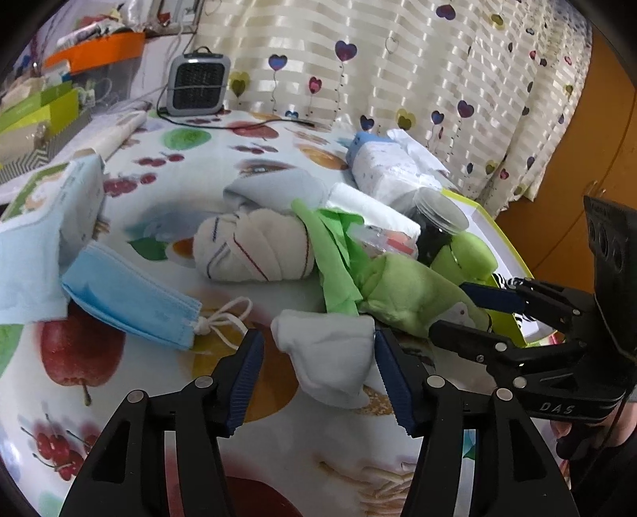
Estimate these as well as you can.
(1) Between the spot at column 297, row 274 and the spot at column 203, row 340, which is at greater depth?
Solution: the spot at column 297, row 274
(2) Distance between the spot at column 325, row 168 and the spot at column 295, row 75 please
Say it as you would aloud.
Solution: fifteen inches
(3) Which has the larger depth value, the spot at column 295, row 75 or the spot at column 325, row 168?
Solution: the spot at column 295, row 75
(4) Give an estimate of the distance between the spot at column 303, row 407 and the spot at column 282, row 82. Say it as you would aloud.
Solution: twenty-six inches
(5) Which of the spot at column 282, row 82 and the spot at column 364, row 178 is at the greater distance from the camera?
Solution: the spot at column 282, row 82
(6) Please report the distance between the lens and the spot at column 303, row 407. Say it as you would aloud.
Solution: five inches
